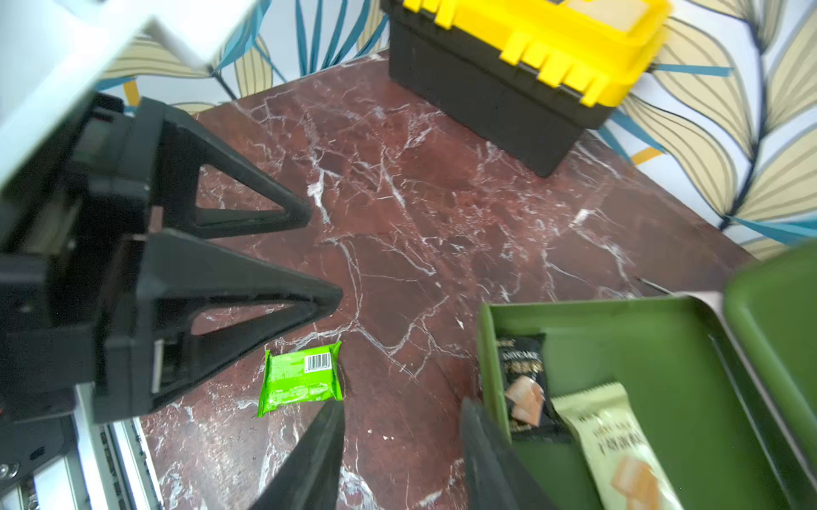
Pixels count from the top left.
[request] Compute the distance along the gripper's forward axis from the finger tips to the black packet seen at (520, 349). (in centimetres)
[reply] Approx. 12.1 cm.
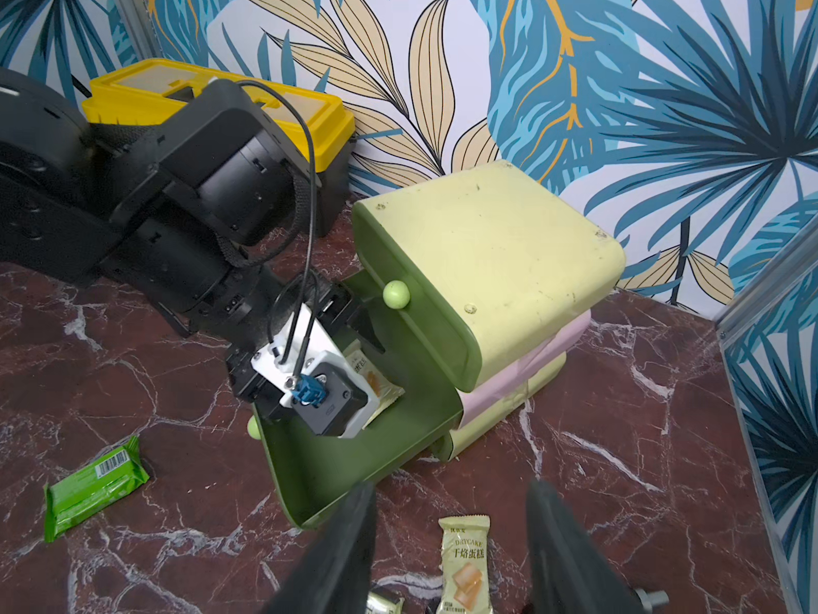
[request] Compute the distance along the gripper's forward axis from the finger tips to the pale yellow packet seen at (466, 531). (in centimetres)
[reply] Approx. 15.6 cm.
